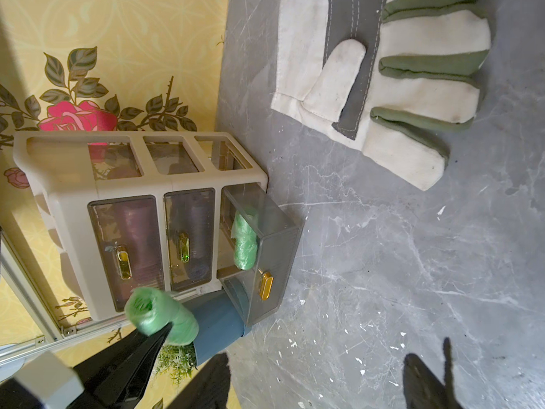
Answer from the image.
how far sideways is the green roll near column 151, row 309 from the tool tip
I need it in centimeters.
left: 16.2 centimeters

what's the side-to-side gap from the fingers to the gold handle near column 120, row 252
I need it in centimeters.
left: 24.4 centimeters

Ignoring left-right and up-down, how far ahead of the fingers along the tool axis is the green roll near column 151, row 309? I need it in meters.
about 0.134 meters

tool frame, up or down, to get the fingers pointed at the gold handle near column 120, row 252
down

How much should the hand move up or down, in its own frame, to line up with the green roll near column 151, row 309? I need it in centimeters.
down: 10.6 centimeters

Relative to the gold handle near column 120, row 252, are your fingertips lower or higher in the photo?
lower

